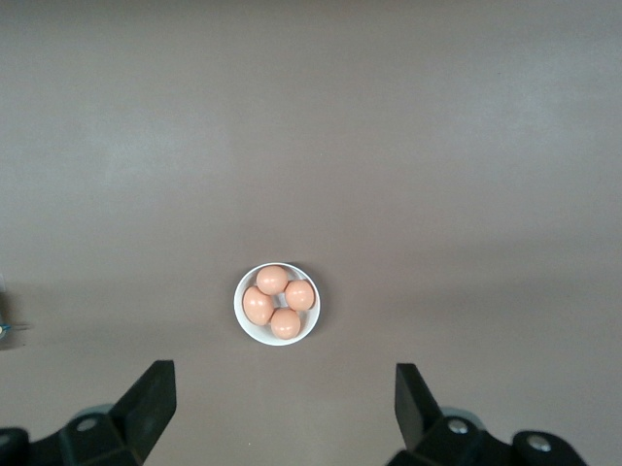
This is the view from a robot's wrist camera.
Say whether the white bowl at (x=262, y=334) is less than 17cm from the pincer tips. No.
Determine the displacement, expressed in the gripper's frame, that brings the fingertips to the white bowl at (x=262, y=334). 5.7cm to the left, 12.4cm down, 35.7cm forward.
